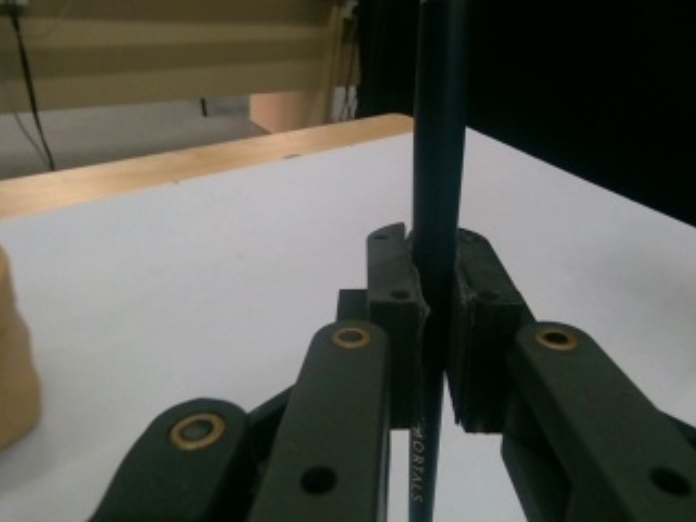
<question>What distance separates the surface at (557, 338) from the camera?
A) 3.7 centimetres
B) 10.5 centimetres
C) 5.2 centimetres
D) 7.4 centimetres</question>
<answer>D</answer>
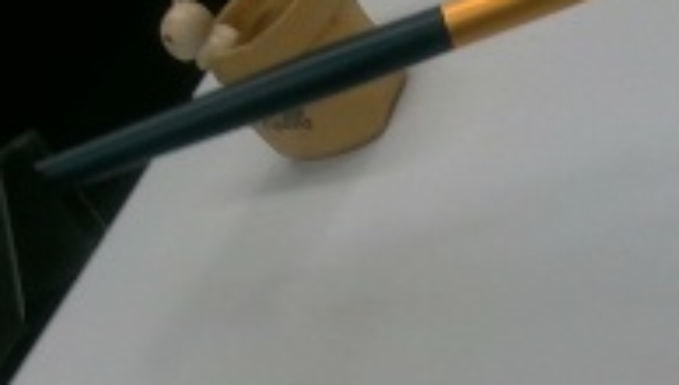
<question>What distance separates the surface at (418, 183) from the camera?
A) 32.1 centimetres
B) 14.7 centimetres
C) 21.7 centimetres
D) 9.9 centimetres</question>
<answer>A</answer>
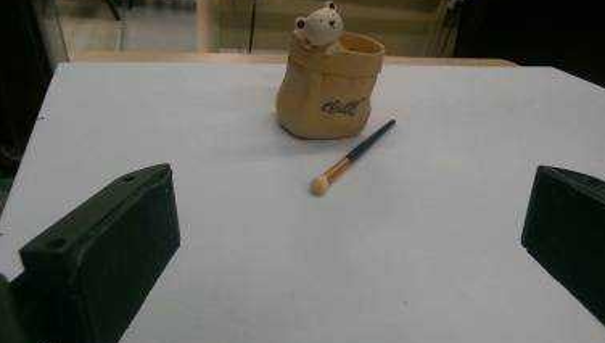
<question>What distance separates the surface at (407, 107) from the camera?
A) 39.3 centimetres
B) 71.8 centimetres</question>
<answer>A</answer>
